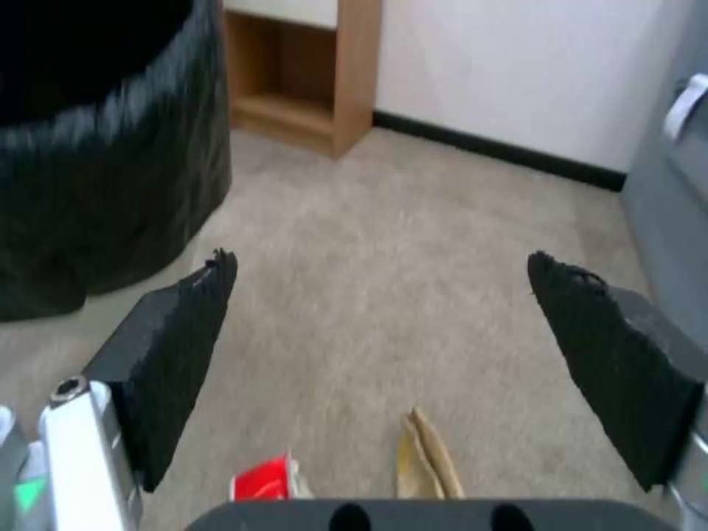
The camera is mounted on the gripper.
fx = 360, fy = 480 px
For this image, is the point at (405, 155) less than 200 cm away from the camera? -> yes
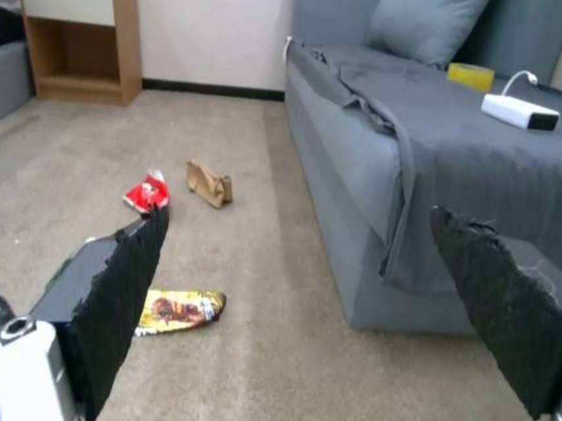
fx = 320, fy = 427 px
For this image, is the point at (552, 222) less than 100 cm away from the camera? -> yes
